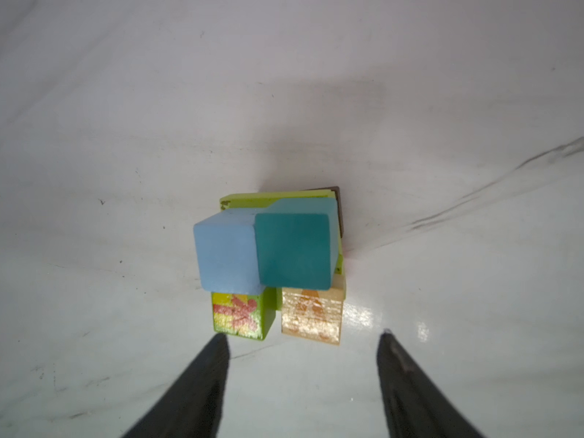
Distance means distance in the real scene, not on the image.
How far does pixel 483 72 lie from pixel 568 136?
54 mm

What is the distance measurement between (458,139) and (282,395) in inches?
9.04

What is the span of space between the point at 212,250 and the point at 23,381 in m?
0.419

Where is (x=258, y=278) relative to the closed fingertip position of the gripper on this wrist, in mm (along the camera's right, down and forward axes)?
(-17, -23, 8)

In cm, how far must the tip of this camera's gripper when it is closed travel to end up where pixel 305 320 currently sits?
3.0

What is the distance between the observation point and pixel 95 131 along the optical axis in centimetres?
20.2

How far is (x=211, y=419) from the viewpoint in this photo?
84 millimetres

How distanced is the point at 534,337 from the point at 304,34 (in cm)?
22.7

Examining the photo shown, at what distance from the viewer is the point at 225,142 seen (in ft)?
0.570

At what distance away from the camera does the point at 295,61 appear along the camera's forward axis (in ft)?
0.484

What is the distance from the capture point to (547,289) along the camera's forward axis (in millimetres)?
142

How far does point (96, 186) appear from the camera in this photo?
0.217 metres

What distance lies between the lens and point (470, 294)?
155mm

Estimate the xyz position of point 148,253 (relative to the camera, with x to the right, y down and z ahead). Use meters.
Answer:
(-0.124, 0.027, 0.220)

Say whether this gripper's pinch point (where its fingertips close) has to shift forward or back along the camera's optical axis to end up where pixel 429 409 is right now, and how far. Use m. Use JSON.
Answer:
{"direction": "back", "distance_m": 0.036}

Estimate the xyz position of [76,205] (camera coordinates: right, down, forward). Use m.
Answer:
(-0.194, -0.012, 0.229)

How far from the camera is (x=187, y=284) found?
0.218 metres

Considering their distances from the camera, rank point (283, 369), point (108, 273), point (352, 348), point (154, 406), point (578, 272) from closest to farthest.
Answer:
point (154, 406) < point (578, 272) < point (352, 348) < point (283, 369) < point (108, 273)

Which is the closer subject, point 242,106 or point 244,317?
point 244,317

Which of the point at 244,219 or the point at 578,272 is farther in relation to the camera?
the point at 578,272

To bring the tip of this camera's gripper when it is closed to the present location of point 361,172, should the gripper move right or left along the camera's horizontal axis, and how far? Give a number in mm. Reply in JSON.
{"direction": "right", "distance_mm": 42}

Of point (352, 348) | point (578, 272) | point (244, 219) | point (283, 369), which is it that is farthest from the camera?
point (283, 369)

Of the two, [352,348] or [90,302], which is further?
[90,302]

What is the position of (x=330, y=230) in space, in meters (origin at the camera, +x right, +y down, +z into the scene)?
(0.014, 0.004, 0.091)

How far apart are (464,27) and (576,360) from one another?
19.6 cm

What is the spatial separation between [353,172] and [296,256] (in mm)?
81

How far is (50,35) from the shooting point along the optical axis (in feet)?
0.627
